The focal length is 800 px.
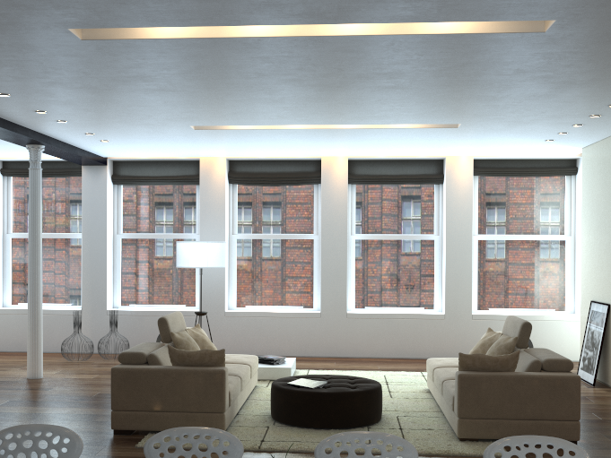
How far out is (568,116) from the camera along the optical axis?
27.1 ft

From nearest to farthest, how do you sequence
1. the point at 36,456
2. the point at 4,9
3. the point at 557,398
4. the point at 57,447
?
the point at 57,447 → the point at 4,9 → the point at 36,456 → the point at 557,398

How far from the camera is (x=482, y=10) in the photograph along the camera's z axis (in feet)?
15.3

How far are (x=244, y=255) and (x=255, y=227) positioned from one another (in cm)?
48

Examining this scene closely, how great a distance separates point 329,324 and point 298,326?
18.6 inches

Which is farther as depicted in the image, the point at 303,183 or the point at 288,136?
the point at 303,183

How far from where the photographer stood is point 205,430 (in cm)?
341

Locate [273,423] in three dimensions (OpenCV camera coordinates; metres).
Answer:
(-0.30, 1.79, 7.23)

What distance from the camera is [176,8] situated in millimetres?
4599

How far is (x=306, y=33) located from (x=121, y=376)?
338 centimetres

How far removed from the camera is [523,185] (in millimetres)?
12186

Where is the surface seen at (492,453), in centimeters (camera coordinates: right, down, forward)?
(77, 93, 329)

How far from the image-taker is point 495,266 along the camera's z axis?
39.8 ft

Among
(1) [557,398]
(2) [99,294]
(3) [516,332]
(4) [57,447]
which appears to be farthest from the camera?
(2) [99,294]

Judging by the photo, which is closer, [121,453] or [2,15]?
[2,15]

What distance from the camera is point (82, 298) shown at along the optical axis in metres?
12.1

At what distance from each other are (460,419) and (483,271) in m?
5.77

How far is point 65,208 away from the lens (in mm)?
12537

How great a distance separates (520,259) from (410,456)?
9271mm

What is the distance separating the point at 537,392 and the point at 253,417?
261 centimetres

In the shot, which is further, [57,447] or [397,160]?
[397,160]

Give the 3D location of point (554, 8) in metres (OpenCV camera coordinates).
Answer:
(1.41, -1.25, 4.63)

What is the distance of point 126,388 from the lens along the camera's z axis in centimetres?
676
